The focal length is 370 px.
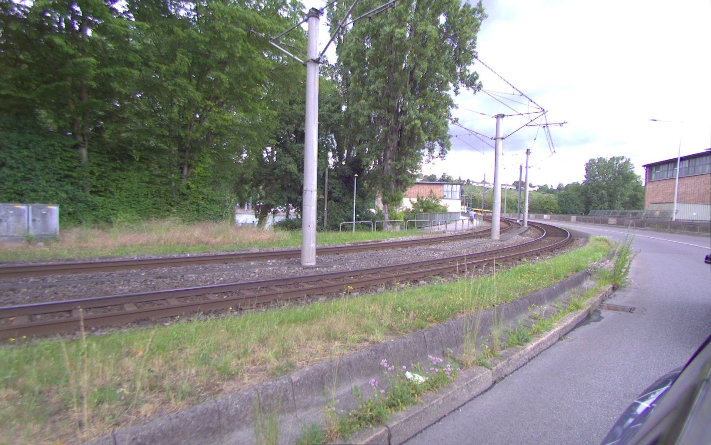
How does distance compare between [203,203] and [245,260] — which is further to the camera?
[203,203]

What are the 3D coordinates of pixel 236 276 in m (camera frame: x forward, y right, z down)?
(8.22, -2.57, 1.24)

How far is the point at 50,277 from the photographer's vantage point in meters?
6.98

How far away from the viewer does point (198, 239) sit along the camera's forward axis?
44.3 feet

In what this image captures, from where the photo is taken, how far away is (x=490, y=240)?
18.1m

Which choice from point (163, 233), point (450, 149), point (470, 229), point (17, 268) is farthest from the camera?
point (470, 229)

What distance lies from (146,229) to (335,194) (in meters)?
15.0

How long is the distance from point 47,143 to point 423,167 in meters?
20.0

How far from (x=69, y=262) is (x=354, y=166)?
2162 centimetres

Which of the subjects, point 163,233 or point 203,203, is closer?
point 163,233

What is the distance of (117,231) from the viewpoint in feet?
41.4

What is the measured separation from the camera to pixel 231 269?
8.57m

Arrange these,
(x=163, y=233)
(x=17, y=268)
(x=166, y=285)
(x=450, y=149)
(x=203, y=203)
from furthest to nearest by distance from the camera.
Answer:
(x=450, y=149) → (x=203, y=203) → (x=163, y=233) → (x=17, y=268) → (x=166, y=285)

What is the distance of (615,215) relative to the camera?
159 ft

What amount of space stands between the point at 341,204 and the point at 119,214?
15655 millimetres

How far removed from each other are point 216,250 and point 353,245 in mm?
5606

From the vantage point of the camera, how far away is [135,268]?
8535 millimetres

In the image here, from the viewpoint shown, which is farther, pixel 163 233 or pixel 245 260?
pixel 163 233

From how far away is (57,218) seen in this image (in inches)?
543

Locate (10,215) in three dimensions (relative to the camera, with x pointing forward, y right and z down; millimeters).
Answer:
(11299, -10473, -76)

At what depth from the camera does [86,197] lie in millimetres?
14401

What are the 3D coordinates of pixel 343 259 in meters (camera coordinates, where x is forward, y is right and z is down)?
(11.25, -0.22, 1.21)

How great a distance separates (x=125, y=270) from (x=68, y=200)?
868 centimetres
